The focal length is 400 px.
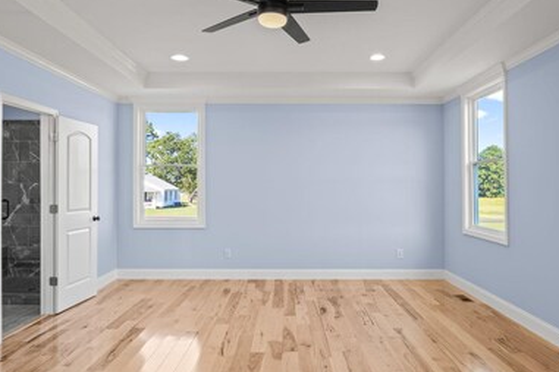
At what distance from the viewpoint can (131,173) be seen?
5544mm

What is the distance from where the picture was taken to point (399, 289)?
193 inches

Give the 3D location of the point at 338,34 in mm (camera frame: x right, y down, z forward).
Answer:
(545, -1399, 3666)

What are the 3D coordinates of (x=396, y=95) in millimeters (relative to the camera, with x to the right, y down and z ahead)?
(1579, -1209, 5319)

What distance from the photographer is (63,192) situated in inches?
167

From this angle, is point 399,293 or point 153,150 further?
point 153,150

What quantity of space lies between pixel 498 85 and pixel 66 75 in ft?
15.1

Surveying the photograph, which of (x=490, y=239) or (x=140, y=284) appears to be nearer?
(x=490, y=239)

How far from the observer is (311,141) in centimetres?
548

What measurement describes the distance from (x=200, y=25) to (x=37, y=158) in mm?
3170

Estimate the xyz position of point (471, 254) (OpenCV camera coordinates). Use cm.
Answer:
(228, 81, 468)

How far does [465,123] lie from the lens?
4.89 metres

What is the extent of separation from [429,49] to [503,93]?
86 cm

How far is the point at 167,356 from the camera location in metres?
3.01

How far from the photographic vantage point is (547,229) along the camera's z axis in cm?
333

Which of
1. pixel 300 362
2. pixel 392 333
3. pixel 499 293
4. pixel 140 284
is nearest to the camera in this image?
pixel 300 362

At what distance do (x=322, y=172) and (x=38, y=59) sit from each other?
346cm

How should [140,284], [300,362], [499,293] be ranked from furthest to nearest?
1. [140,284]
2. [499,293]
3. [300,362]

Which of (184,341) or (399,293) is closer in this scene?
(184,341)

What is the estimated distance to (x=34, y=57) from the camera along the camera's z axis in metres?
3.74

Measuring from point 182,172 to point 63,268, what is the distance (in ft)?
6.49

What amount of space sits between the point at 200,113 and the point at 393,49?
8.88ft

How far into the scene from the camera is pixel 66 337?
11.3 feet
